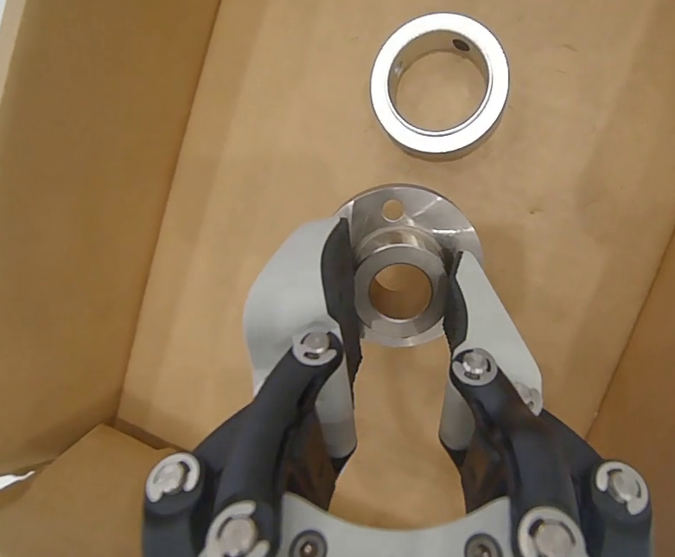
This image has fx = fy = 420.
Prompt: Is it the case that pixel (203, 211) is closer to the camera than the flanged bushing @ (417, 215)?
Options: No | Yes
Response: No

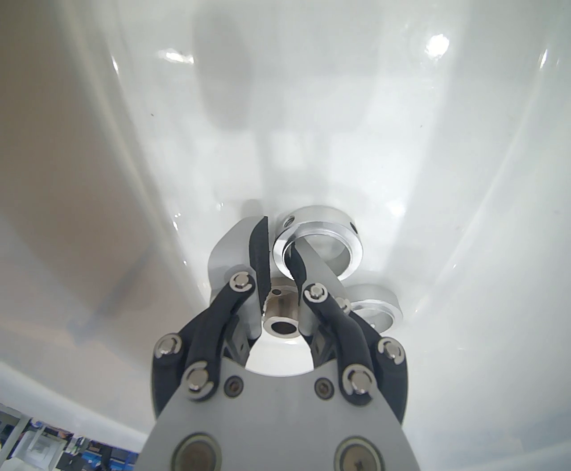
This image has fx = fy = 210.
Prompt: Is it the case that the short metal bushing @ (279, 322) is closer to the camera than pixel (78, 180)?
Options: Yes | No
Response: No

